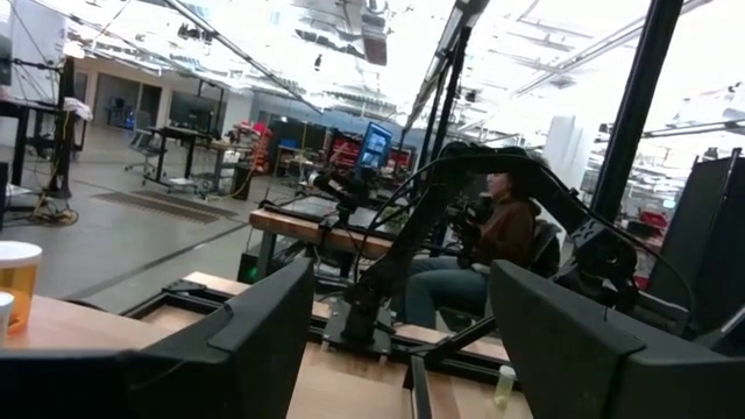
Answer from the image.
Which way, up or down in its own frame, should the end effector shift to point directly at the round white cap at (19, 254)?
down
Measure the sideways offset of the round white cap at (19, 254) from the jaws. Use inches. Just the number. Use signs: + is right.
-11.2
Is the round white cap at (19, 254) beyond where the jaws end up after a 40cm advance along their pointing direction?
no
